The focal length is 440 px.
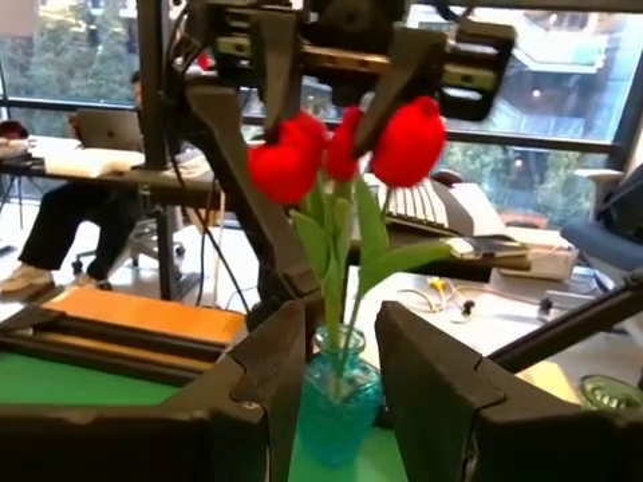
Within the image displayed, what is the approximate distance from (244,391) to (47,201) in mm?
2545

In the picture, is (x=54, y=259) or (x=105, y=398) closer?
(x=105, y=398)

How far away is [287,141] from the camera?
0.720 ft

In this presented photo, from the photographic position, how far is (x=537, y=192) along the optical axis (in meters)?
3.24

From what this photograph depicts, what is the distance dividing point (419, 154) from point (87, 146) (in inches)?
88.16

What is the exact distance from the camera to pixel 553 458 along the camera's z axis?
0.148 ft

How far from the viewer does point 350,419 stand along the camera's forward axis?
1.286 ft

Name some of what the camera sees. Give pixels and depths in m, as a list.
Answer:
- seated person [73,214]: 2.216 m
- blue vase [340,402]: 0.384 m

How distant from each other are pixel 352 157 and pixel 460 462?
17.3 cm

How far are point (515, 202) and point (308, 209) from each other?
330.6 cm

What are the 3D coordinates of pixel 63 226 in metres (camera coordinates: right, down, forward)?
(-1.355, -0.074, 2.212)

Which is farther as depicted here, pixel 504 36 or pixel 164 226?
pixel 164 226

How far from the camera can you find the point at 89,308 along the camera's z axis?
631 mm

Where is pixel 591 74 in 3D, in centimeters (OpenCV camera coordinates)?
(178.8, -110.7, 293.6)

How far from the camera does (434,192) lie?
1095 millimetres

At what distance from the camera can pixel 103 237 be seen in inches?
88.77

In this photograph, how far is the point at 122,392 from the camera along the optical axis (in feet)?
1.58
